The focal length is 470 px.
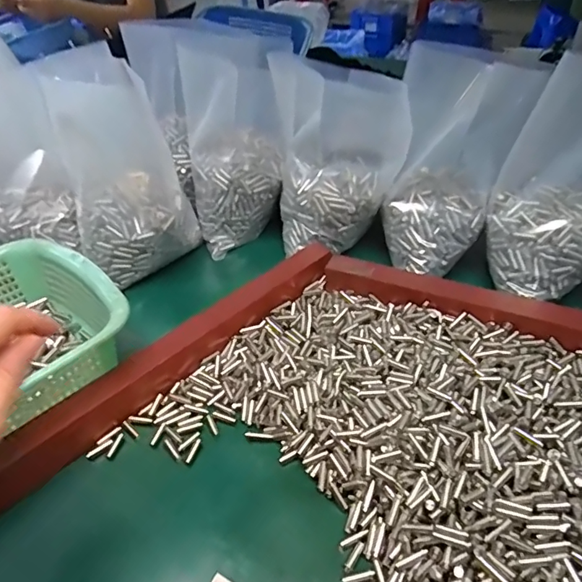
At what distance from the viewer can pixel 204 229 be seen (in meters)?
0.59

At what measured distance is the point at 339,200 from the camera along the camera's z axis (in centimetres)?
50.9

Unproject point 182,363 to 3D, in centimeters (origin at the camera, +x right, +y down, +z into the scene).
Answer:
(-9.9, 6.6, 43.1)

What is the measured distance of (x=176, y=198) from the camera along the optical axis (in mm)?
530

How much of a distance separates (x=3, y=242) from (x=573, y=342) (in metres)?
0.56

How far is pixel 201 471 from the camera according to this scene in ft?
1.19

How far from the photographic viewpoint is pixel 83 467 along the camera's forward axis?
0.37m

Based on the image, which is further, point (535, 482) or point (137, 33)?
point (137, 33)

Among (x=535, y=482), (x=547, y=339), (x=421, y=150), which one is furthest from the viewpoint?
(x=421, y=150)

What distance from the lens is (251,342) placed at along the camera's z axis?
0.45 metres

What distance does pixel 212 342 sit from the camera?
0.45 m

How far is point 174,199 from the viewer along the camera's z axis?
20.84 inches

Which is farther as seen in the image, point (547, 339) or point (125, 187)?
point (125, 187)

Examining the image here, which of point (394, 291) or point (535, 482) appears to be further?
point (394, 291)

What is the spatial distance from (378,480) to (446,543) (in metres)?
0.06

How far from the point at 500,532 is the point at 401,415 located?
9.3 centimetres

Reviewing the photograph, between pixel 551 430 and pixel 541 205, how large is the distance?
22.0cm

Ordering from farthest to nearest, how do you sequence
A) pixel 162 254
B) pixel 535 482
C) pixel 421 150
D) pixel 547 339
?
pixel 162 254 → pixel 421 150 → pixel 547 339 → pixel 535 482

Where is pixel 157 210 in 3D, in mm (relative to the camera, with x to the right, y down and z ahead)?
(-146, -88, 518)

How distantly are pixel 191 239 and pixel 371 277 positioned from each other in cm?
22.4

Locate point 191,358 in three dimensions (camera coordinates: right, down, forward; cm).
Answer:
(-9.2, 6.2, 43.7)

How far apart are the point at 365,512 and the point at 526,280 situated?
27.4 centimetres

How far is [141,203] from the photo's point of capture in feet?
1.69
